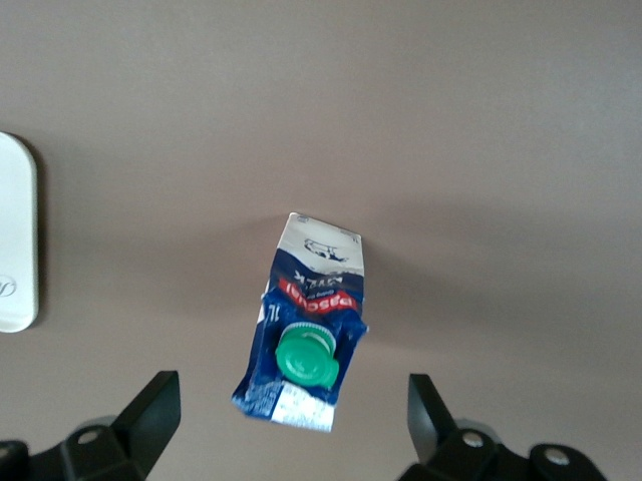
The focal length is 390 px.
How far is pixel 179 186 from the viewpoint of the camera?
38.6 centimetres

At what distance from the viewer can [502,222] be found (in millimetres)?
383

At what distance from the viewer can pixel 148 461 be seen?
4.88 inches

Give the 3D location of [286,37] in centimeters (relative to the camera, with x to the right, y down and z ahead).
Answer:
(-3.3, -18.2, 34.3)

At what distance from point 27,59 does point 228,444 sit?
0.464 metres

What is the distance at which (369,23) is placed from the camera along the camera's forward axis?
337 millimetres

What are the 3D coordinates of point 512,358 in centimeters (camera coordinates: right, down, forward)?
(20.8, 12.8, 42.5)

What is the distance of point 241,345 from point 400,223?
0.725 feet

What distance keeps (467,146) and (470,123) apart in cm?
2.1

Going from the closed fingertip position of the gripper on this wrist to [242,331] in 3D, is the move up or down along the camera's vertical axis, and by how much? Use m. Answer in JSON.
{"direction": "down", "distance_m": 0.039}

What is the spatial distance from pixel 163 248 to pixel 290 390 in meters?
0.252

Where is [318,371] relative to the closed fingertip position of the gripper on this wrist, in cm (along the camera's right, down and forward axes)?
(0.8, 0.9, 4.1)

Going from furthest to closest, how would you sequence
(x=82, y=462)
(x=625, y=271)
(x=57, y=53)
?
(x=625, y=271)
(x=57, y=53)
(x=82, y=462)

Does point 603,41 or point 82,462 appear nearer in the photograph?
point 82,462

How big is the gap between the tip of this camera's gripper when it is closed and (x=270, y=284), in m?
0.076

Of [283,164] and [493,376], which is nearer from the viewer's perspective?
[283,164]

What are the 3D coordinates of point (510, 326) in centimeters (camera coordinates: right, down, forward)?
(20.0, 9.0, 41.4)

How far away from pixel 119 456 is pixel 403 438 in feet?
1.410

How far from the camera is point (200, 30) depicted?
344 millimetres

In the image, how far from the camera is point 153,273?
414 mm

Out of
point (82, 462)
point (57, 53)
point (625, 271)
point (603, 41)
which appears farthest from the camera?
point (625, 271)

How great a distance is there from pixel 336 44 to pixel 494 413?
431 mm

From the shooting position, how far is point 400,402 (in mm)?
448

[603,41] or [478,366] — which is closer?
[603,41]

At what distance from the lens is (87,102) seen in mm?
367

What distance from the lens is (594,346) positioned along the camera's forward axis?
417 mm

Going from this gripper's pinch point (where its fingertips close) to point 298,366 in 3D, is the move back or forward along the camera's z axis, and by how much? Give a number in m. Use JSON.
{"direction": "forward", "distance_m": 0.043}
